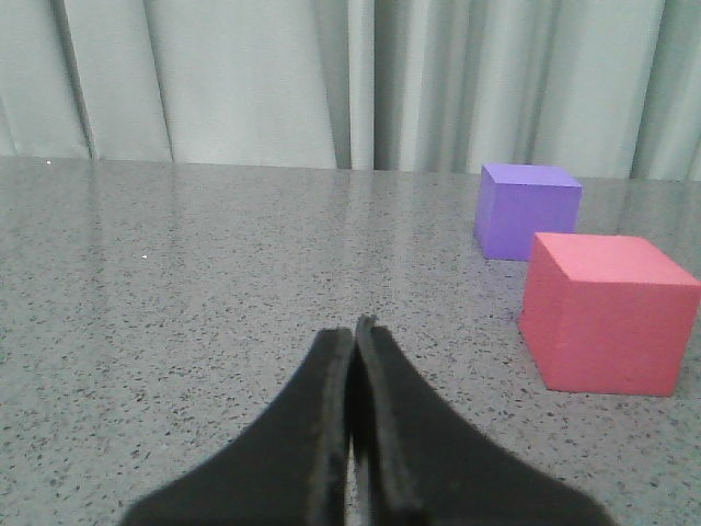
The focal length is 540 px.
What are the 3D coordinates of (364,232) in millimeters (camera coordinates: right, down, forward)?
(11, -5, 446)

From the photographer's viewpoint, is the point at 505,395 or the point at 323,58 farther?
the point at 323,58

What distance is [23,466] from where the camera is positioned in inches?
8.10

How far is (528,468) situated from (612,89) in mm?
639

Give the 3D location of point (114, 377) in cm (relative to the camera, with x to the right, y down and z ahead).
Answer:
(-11.3, 6.6, 25.8)

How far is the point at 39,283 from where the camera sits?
345mm

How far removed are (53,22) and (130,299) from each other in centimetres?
42.0

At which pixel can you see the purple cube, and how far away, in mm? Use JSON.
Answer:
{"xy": [526, 209], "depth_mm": 386}

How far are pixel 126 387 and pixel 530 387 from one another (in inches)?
7.50

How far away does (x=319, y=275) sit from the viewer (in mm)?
368

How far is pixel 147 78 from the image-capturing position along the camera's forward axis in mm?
601

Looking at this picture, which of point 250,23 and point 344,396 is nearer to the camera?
point 344,396

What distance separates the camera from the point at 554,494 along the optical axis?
61 millimetres

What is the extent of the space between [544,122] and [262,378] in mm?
527

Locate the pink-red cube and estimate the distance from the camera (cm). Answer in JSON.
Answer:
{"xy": [606, 311], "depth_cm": 23.9}

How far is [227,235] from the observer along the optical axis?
431 mm

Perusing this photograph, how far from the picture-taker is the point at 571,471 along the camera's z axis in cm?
21.1

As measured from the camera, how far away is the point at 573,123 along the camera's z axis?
0.63 meters

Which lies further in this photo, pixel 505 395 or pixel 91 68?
pixel 91 68
